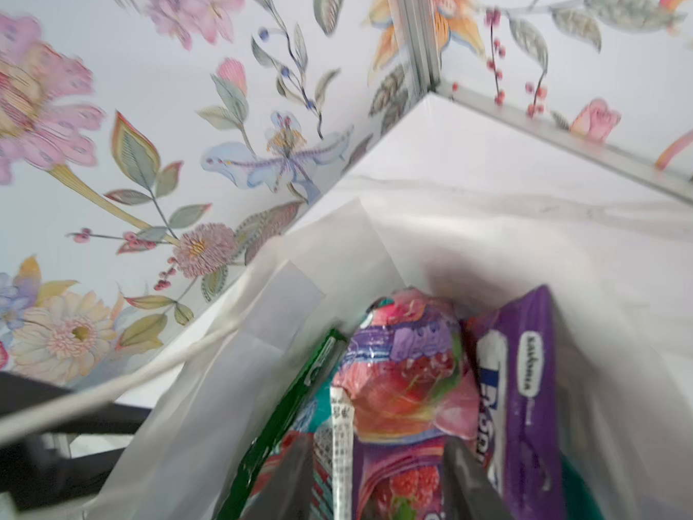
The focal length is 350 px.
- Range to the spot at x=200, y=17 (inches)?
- The depth of the spot at x=200, y=17 is 15 inches.
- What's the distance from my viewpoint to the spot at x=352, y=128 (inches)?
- The z-distance from the camera to the spot at x=352, y=128 is 23 inches.
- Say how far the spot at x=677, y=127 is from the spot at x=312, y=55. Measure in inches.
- Measured point to point, the spot at x=677, y=127 and the spot at x=312, y=55 are 17 inches apart.
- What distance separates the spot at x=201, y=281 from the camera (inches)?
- Along the camera's viewing axis, the spot at x=201, y=281 is 22 inches out.
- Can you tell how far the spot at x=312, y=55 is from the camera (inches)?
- The distance from the camera to the spot at x=312, y=55 comes out to 19 inches.
